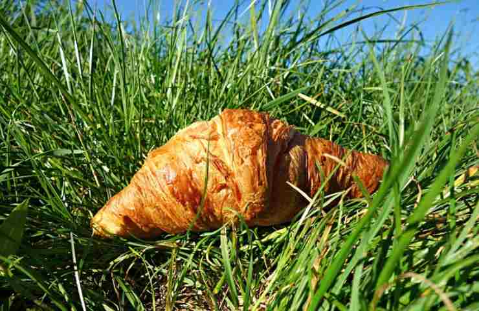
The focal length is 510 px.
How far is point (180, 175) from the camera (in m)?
0.27
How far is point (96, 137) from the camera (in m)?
0.33
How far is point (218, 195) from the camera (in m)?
0.27
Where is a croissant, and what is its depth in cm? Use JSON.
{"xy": [233, 176], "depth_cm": 26.3}
